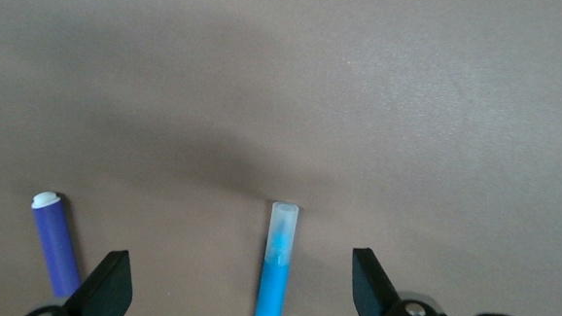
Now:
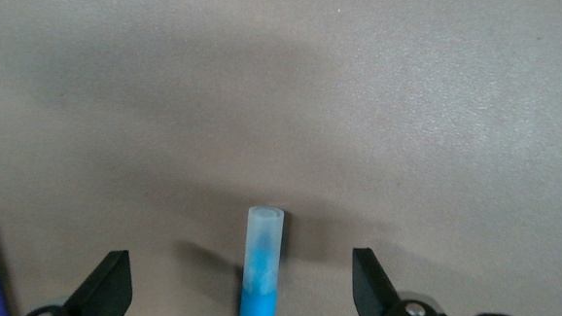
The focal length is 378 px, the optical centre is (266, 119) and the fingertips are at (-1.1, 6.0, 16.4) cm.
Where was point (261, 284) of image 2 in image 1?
[279, 259]
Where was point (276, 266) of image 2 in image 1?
[291, 246]
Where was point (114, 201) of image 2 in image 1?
[162, 185]
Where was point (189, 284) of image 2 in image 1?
[224, 248]
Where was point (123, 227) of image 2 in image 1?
[172, 207]
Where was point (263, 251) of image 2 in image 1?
[281, 235]
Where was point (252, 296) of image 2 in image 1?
[271, 266]
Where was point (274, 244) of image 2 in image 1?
[290, 229]
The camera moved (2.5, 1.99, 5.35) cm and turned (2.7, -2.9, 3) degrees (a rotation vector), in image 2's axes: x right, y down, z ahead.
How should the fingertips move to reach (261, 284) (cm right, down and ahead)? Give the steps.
Match in image 1: (279, 259)
Lens distortion: small
With the camera's turn undone = (279, 259) rotated by (-2.7, 2.9, -3) degrees = (307, 279)
Disparity in x = 307 - 261 = 46 px
Pixels from centre = 307 - 266 = 41 px
Depth = (focal length * move right - pixels from centre * move ahead) / disparity = (378 * 2.5 - 41 * 5.35) / 46 = (945 - 219.35) / 46 = 725.65 / 46 = 15.8 cm
Right of the camera = (x - centre x) * depth / focal length = (261 - 266) * 15.8 / 378 = -0.2 cm
Down from the camera = (y - centre y) * depth / focal length = (284 - 119) * 15.8 / 378 = 6.9 cm
From the fingertips = (right, down, depth) - fingertips = (-0.2, 6.9, 15.8) - (-1.1, 6.0, 16.4) = (0.9, 0.9, -0.6) cm
Would closing now pinch that exact spot? yes
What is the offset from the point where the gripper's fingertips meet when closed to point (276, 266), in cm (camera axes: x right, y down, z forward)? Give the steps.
Match in image 1: (291, 246)
Lens distortion: small
With the camera's turn undone = (291, 246) rotated by (-2.7, 2.9, -3) degrees = (318, 265)
Disparity in x = 318 - 276 = 42 px
Pixels from centre = 318 - 266 = 52 px
Depth = (focal length * move right - pixels from centre * move ahead) / disparity = (378 * 2.5 - 52 * 5.35) / 42 = (945 - 278.2) / 42 = 666.8 / 42 = 15.9 cm
Right of the camera = (x - centre x) * depth / focal length = (276 - 266) * 15.9 / 378 = 0.4 cm
Down from the camera = (y - centre y) * depth / focal length = (266 - 119) * 15.9 / 378 = 6.2 cm
From the fingertips = (right, down, depth) - fingertips = (0.4, 6.2, 15.9) - (-1.1, 6.0, 16.4) = (1.5, 0.2, -0.5) cm
Would closing now pinch that exact spot? yes
